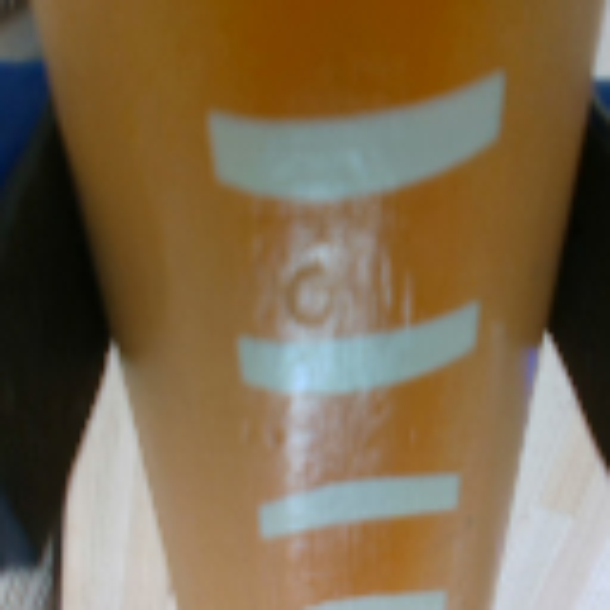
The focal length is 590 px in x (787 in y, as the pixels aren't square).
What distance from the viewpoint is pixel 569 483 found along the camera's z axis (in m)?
0.434

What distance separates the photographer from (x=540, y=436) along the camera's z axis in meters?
0.420

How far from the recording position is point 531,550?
1.506 ft

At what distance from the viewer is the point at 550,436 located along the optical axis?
1.375 feet

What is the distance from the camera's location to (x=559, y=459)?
42.6 cm

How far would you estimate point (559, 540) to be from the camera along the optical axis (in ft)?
1.491

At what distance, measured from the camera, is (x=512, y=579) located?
47.2cm

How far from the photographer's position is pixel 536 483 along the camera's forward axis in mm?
435

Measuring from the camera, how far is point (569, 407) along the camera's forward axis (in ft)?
1.344
